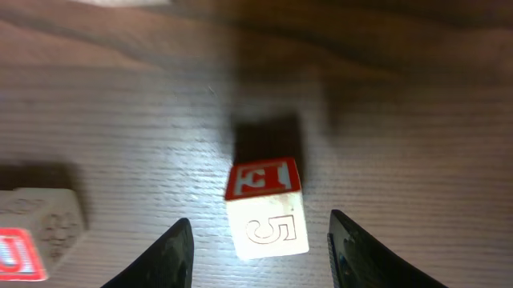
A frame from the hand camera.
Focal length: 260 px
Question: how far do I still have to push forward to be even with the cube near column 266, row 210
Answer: 0.6 cm

